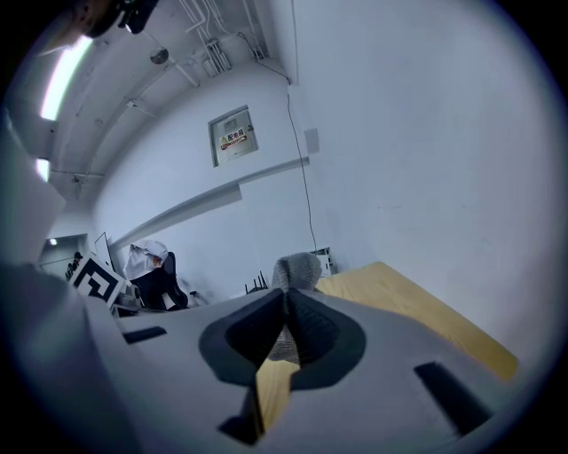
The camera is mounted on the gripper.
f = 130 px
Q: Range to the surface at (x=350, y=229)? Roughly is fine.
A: 82 cm
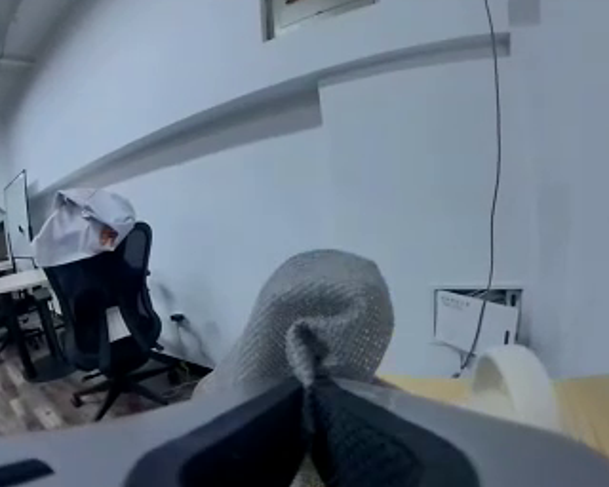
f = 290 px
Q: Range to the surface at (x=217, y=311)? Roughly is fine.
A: 149 cm
